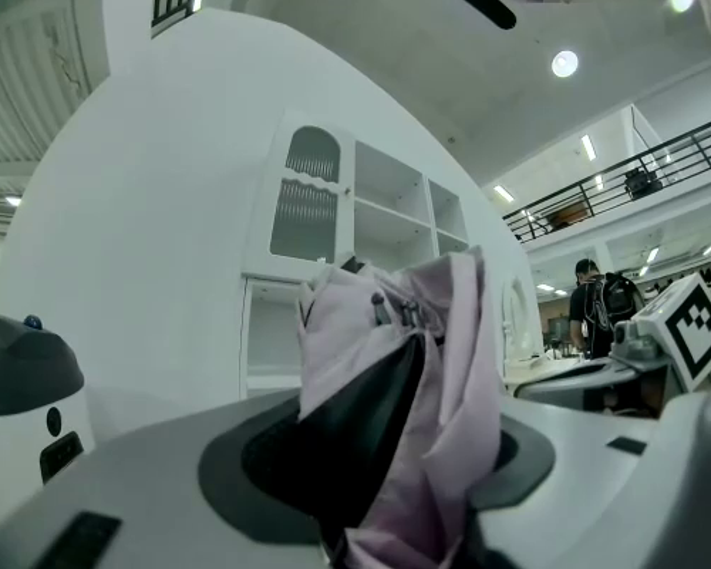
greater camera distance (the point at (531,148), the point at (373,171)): The point at (531,148).
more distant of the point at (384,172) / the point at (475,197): The point at (475,197).
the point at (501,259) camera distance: 1.76 meters.
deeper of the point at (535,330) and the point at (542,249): The point at (542,249).
